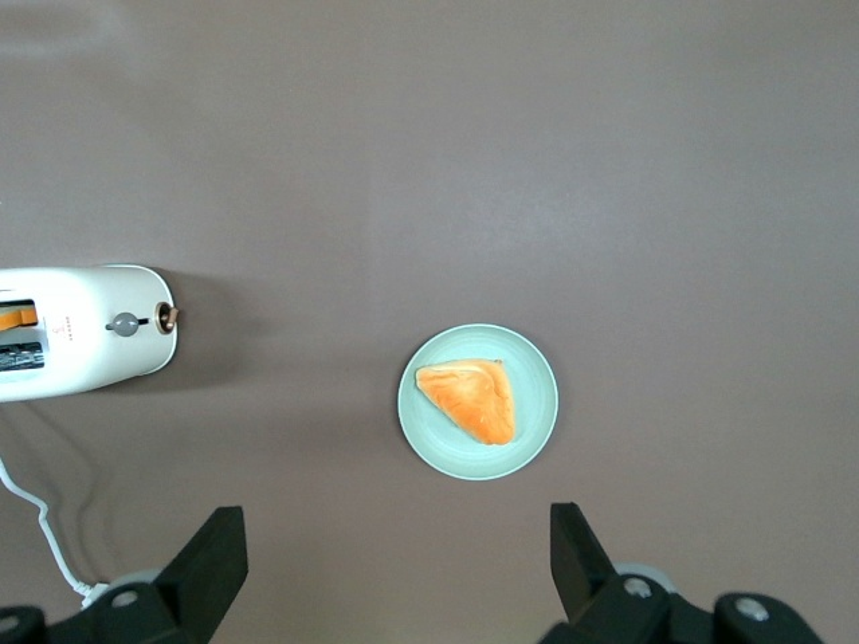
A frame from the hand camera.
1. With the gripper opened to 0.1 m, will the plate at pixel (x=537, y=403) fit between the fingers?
No
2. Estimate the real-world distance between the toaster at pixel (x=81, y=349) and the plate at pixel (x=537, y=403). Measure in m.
Approximately 0.502 m
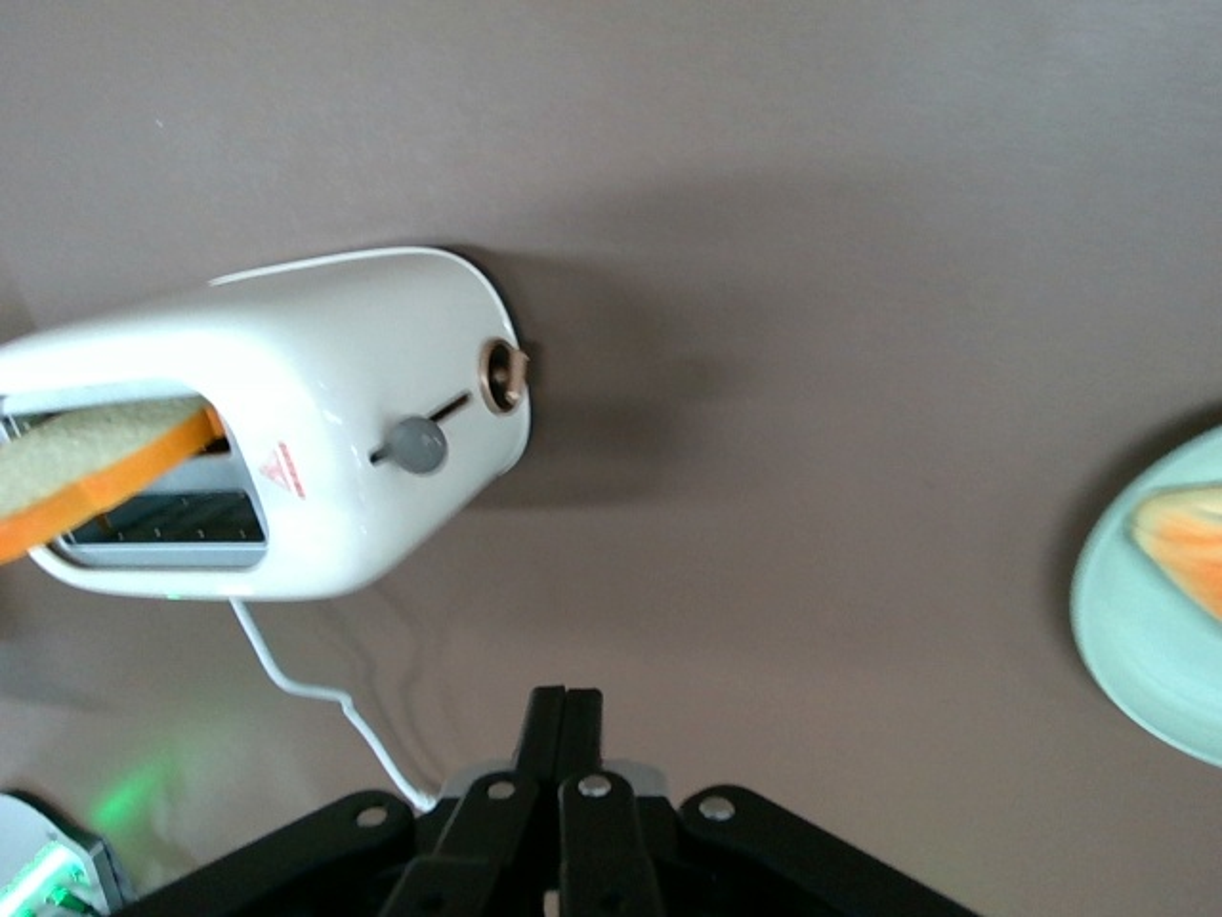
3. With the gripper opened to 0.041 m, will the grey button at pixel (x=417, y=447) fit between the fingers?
Yes
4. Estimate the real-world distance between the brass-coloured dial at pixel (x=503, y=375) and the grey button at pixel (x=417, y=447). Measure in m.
Approximately 0.098 m
